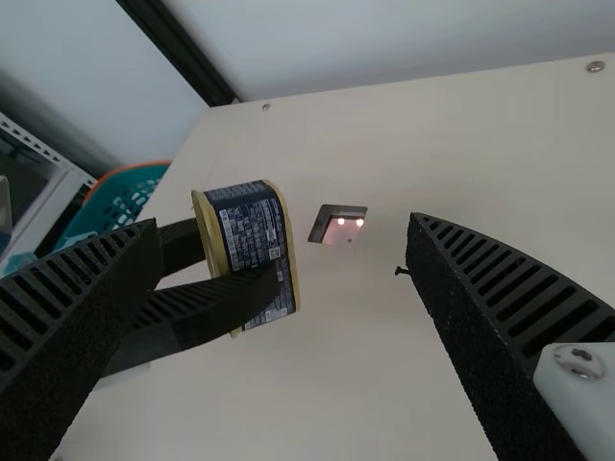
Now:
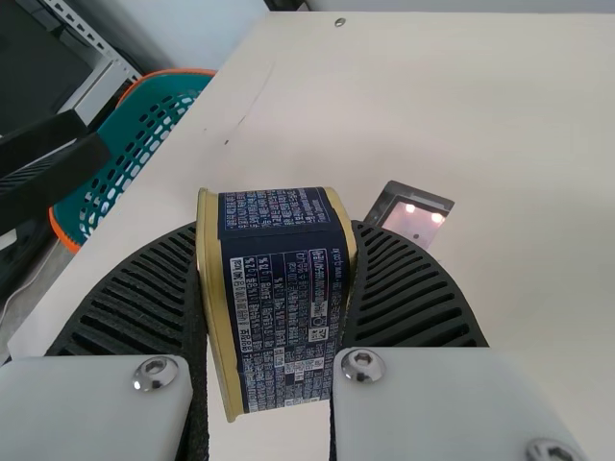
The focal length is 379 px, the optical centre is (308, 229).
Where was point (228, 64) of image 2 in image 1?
[182, 151]
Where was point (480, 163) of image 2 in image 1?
[380, 180]
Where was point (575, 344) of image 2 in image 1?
hidden
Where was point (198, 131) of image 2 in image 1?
[166, 205]
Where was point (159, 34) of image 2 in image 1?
[110, 141]
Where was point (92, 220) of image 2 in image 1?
hidden
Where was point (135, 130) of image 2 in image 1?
[101, 222]
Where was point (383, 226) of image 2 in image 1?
[323, 239]
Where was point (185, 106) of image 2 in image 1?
[145, 194]
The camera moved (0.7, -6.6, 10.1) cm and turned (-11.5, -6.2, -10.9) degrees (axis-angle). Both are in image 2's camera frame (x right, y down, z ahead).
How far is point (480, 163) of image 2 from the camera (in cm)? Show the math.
Match in image 1: (380, 180)
Lens distortion: small
With the camera's turn undone = (380, 180) rotated by (11.5, 6.2, 10.9) degrees = (444, 117)
Disparity in y = 117 - 163 = -46 px
Pixels from centre = 117 - 229 = -112 px
Depth = (focal length * move down - pixels from centre * move ahead) / disparity = (379 * (-6.6) - (-112) * 10.1) / (-46) = (-2501.4 - (-1131.2)) / (-46) = -1370.2 / (-46) = 29.8 cm
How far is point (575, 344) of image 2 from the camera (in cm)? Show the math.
Match in image 1: hidden, so can't triangulate
Depth ≈ 21.9 cm
